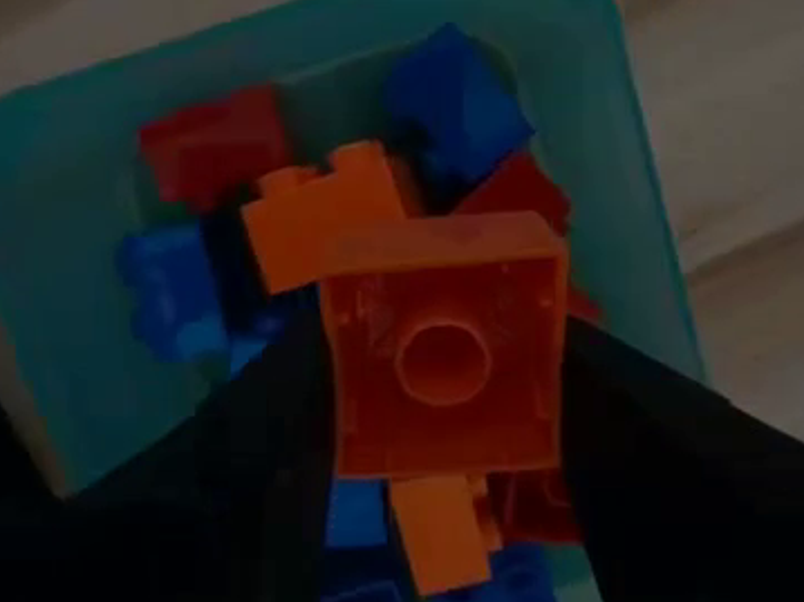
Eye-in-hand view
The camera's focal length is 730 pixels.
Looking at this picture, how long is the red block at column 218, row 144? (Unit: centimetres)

3.2 cm

